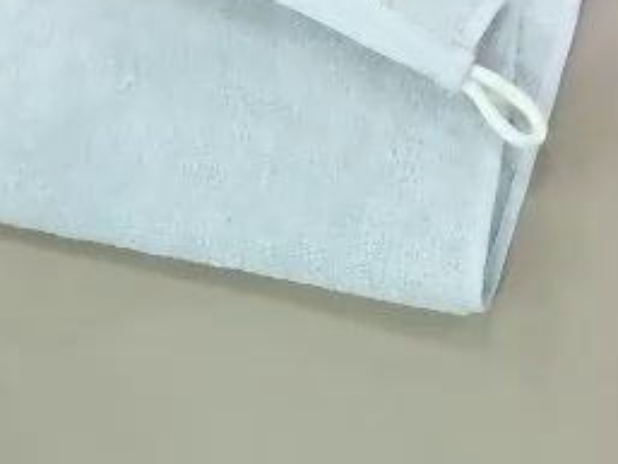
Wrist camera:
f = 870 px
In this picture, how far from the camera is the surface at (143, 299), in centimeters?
37.7 centimeters.
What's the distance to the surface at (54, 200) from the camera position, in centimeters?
38.7 centimeters.
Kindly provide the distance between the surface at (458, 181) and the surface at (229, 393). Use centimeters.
13.1 centimeters.
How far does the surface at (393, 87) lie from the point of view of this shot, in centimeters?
34.4 centimeters.
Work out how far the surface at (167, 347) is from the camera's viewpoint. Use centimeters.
37.4 centimeters.
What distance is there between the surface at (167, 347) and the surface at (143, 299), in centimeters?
2.4 centimeters.
